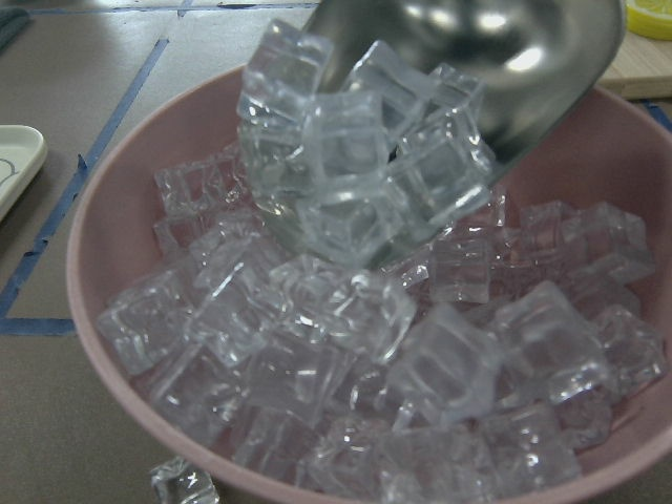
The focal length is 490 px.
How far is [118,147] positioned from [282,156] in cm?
6.0

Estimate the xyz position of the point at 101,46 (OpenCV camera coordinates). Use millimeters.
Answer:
(-221, -196, 458)

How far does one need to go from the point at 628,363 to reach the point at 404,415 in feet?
0.231

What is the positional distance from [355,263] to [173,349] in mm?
69

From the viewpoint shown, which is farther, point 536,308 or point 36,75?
point 36,75

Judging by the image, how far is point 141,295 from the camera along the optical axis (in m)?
0.145

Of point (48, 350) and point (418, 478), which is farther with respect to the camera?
point (48, 350)

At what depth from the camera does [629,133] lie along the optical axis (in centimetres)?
17.9

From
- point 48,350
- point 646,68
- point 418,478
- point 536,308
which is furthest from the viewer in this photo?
point 646,68

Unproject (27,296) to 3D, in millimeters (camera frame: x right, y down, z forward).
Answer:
(-162, 22, 256)

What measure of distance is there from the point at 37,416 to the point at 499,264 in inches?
8.21

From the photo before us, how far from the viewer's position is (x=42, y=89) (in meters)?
0.406

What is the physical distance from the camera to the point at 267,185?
0.588 feet

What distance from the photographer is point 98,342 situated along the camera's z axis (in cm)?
12.6

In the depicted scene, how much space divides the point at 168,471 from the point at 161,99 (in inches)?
11.75

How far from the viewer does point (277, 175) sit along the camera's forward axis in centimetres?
17.7

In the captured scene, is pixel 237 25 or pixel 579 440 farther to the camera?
pixel 237 25

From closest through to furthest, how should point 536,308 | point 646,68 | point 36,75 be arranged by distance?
point 536,308 < point 646,68 < point 36,75

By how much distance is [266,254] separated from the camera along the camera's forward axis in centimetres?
17.4

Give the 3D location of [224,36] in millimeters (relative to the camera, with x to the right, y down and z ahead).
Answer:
(-106, -207, 461)

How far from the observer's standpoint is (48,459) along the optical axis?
0.198 metres

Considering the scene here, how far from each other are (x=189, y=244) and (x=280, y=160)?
5.1 centimetres

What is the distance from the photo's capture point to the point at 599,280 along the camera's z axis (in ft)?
0.557
